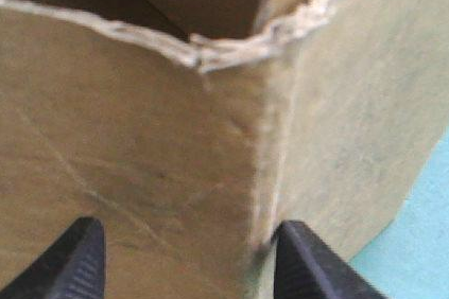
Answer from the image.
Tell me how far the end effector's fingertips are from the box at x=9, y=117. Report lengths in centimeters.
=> approx. 5.2cm
